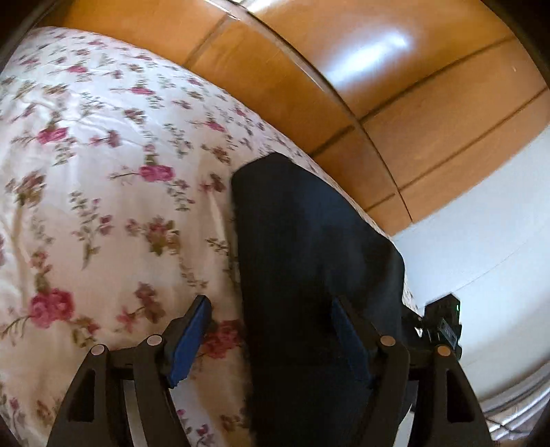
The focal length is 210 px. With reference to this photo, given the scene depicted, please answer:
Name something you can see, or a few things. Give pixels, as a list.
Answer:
- bed (102, 171)

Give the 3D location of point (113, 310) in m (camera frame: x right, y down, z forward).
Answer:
(-0.079, 0.038, 0.077)

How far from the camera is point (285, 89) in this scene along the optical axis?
1.052ft

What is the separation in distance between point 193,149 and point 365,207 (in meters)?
0.673

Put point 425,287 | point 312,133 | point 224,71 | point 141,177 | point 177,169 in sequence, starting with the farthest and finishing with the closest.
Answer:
point 425,287
point 312,133
point 224,71
point 177,169
point 141,177

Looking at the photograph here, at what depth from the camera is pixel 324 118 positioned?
0.388m

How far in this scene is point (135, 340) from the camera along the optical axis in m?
0.079

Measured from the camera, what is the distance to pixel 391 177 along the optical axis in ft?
1.922

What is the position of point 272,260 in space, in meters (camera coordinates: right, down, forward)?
(0.001, 0.017, 0.136)

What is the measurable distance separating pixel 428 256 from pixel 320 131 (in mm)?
875

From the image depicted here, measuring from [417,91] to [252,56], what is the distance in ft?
1.252

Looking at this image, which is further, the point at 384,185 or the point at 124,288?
the point at 384,185

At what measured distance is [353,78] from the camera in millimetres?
303

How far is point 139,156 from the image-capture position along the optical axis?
0.130 meters

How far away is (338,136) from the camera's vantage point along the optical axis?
1.415 ft

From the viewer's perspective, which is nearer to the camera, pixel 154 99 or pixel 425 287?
pixel 154 99

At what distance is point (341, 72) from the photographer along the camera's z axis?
0.957 feet

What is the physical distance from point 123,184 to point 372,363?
16.8cm
